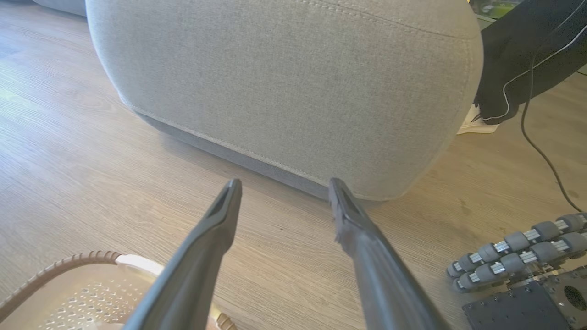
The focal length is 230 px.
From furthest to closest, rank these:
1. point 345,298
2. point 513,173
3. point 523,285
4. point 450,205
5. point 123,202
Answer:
point 513,173 > point 450,205 > point 123,202 > point 345,298 > point 523,285

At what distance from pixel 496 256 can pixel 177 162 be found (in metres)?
0.553

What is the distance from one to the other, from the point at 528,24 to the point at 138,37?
781 mm

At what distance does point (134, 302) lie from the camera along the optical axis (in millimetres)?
260

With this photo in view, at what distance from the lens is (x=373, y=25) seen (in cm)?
20.5

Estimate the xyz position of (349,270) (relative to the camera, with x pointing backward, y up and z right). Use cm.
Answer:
(-37.4, -18.8, 9.7)

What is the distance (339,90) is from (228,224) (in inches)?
7.71

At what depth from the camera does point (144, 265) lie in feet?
0.648

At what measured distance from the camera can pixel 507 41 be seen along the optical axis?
52.1cm

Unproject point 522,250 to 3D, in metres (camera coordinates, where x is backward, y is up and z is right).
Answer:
(-0.250, -0.109, 0.273)

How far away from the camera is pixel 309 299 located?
1.114ft

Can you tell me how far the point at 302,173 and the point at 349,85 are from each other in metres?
0.157

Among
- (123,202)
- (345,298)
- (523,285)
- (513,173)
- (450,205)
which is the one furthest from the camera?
(513,173)

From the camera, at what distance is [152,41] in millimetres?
290

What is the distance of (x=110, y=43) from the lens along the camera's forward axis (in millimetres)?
321

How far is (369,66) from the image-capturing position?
215mm

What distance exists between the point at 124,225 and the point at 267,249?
0.249 metres

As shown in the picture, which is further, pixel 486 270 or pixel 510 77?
pixel 510 77

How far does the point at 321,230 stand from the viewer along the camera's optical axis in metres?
0.418

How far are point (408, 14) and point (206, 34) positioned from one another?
0.214 m

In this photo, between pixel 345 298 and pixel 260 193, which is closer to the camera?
pixel 345 298

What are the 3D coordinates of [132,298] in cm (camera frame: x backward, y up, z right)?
(-25.3, -16.4, -18.5)
